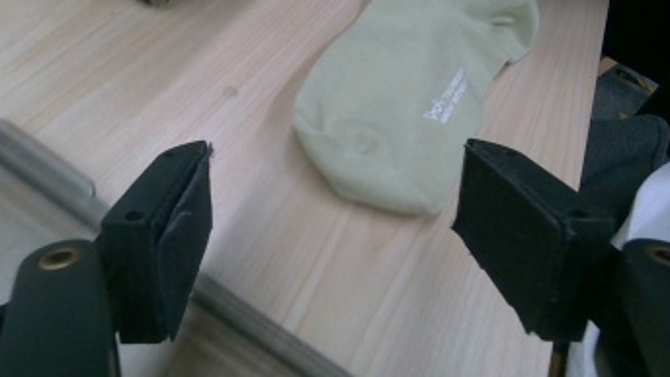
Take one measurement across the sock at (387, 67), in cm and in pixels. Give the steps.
Physical span ≈ 7.9 cm
Opposite edges: (335, 39), (481, 118)
Span in the image = √((481 − 335)² + (118 − 39)²) = 166 px
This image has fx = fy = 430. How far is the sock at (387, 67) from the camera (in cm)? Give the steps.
Distance = focal length × physical span / span in the image = 430 × 7.9 / 166 = 20.5 cm
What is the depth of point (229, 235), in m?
0.14
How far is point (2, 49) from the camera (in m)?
0.16
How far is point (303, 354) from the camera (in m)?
0.13
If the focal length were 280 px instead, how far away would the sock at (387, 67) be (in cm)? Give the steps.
Distance = focal length × physical span / span in the image = 280 × 7.9 / 166 = 13.3 cm
